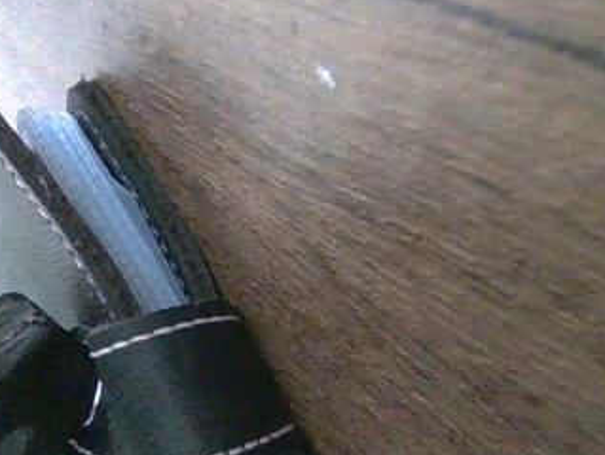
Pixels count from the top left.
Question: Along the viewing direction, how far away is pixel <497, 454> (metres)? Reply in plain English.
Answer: Looks like 0.07 m.

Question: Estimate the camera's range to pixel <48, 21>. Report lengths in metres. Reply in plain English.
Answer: Roughly 0.12 m from the viewpoint.

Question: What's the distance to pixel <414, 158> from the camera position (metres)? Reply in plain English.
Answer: I'd estimate 0.06 m.

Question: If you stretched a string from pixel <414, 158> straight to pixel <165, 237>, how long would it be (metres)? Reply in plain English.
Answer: Close to 0.05 m.

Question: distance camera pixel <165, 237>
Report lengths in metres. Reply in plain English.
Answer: It's about 0.10 m away.

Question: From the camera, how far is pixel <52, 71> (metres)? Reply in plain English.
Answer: About 0.13 m.

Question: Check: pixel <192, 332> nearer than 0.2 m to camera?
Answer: yep

